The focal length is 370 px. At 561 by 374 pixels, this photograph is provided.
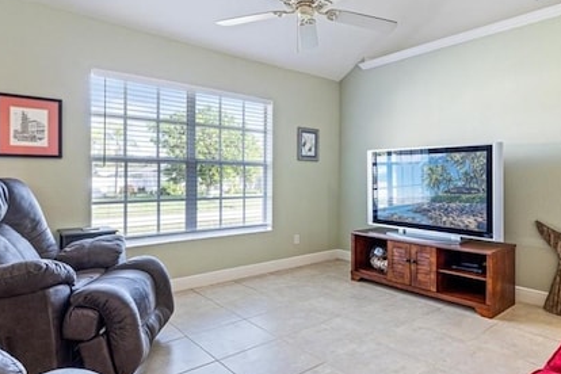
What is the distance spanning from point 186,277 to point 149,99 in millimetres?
1857

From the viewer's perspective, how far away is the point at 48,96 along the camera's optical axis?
11.2ft

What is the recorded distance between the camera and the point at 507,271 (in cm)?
303

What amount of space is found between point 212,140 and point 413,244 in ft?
8.17

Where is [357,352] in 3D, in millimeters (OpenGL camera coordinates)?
(533, -1128, -2449)

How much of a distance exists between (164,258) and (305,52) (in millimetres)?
2789

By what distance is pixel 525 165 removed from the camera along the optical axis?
317 centimetres

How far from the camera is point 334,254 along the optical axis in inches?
206

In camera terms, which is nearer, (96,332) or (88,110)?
(96,332)

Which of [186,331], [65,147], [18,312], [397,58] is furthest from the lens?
[397,58]

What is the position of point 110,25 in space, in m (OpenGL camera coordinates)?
(-1.53, 1.50, -3.65)

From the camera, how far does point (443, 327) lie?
2765 mm

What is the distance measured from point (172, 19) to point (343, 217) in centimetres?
318

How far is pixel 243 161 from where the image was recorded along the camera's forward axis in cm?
454

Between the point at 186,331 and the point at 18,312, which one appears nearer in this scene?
the point at 18,312

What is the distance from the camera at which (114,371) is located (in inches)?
82.5

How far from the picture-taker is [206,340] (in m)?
2.78

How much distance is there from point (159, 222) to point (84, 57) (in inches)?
65.6

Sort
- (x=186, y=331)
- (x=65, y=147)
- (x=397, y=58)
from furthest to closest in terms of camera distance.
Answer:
1. (x=397, y=58)
2. (x=65, y=147)
3. (x=186, y=331)

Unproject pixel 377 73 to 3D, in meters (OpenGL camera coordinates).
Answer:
(1.28, 1.47, -4.63)

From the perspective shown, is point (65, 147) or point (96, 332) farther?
point (65, 147)

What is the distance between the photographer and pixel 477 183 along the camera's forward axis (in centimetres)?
306

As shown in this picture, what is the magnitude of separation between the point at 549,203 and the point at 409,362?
6.56 feet
